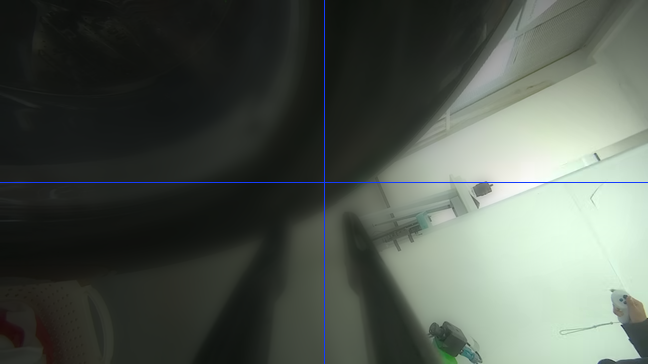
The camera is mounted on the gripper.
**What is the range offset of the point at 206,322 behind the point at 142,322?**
~114mm

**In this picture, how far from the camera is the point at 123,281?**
~470mm

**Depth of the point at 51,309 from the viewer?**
~308mm

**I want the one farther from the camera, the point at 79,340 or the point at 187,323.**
the point at 187,323

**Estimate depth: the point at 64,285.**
~305mm

